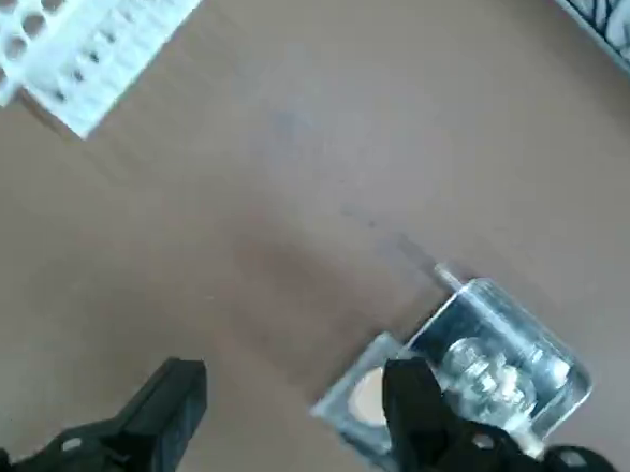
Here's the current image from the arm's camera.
In this photo, does point column 354, row 318 lie less than 0.39 m from the point the shot was taken from? -> Nope.
Looking at this photo, what's the depth of point column 67, row 146? -> About 0.487 m.
Range to point column 347, row 17? -> About 0.461 m.
Work out how far point column 214, row 333 is from the camera's viewpoint. -> About 0.507 m.
